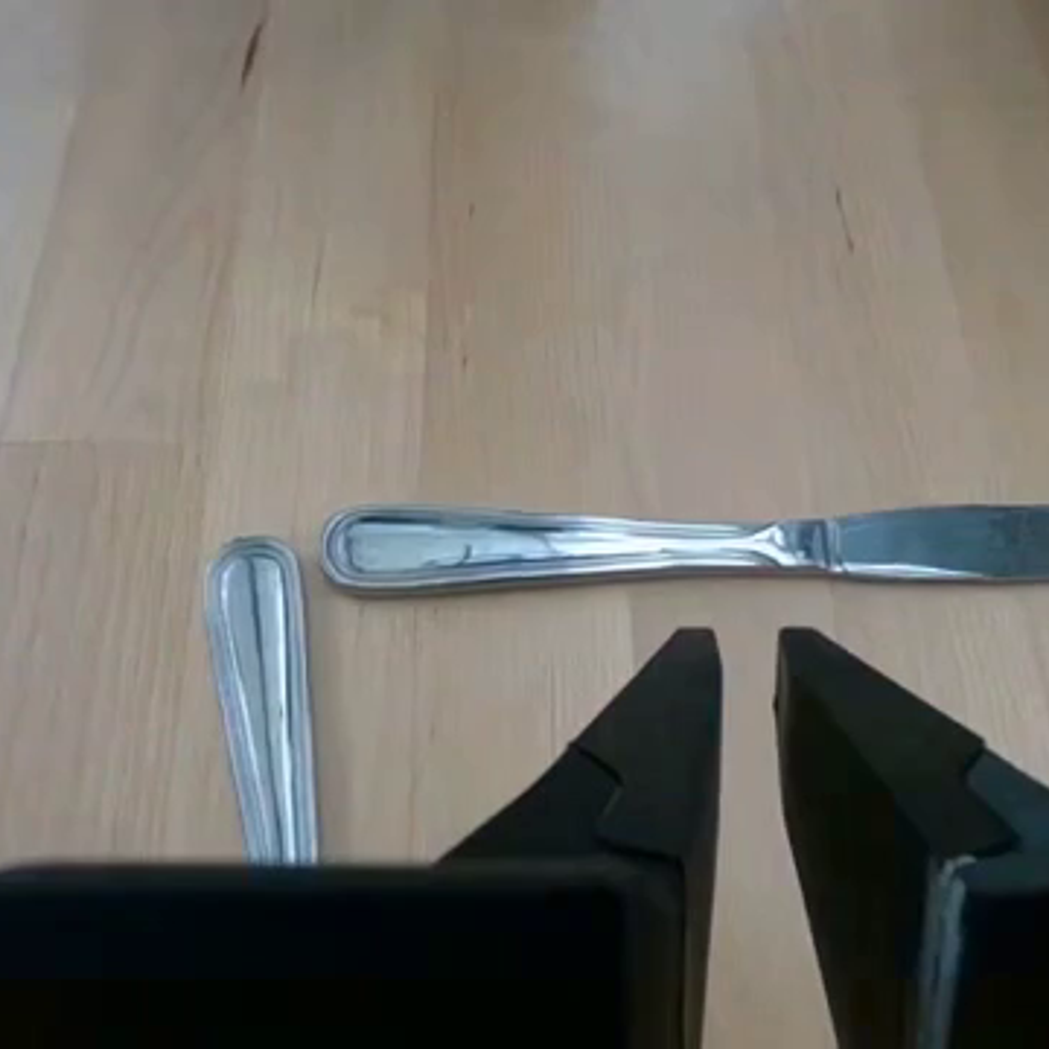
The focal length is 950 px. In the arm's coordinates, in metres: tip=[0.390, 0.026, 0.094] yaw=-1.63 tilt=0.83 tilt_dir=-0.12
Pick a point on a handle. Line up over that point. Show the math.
Handle: pixel (254, 686)
Spot straight below the gripper: (671, 820)
Offset right in the image ≈ -0.087 m
Offset up in the image ≈ 0.024 m
Image right, in the arm's axes = (cos(yaw), sin(yaw)) = (cos(-1.63), sin(-1.63)) = (-0.059, -0.998)
Image up, in the arm's axes = (-sin(yaw), cos(yaw)) = (0.998, -0.059)
Move = offset right * image right + offset up * image up = -0.087 * (-0.059, -0.998) + 0.024 * (0.998, -0.059) = (0.029, 0.085) m
Target = tip + move = (0.390, 0.026) + (0.029, 0.085) = (0.419, 0.111) m
Distance to move = sqrt(0.029^2 + 0.085^2) = 0.090 m
Lined up before the move (within 0.02 m)? 0.090 >= 0.02, so no
